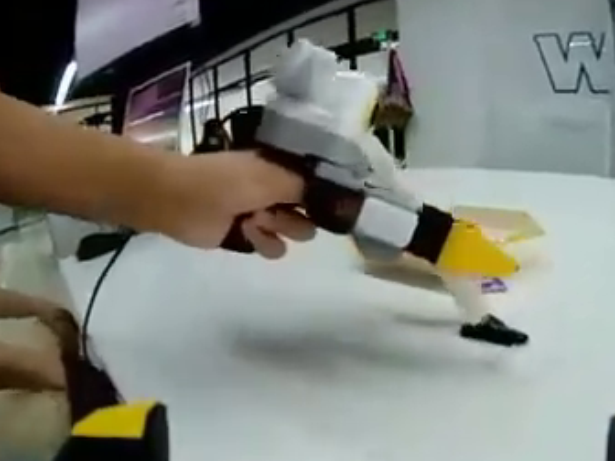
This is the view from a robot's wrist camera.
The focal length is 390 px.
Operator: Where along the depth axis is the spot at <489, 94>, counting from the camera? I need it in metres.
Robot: 2.300 m.
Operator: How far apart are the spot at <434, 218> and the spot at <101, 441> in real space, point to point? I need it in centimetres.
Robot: 19.1 cm.
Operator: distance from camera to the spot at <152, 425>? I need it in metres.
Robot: 0.094 m.
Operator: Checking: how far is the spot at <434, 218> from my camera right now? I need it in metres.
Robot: 0.207 m.
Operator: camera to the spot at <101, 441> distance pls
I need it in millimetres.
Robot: 81 mm.
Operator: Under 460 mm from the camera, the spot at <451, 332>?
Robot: Yes.
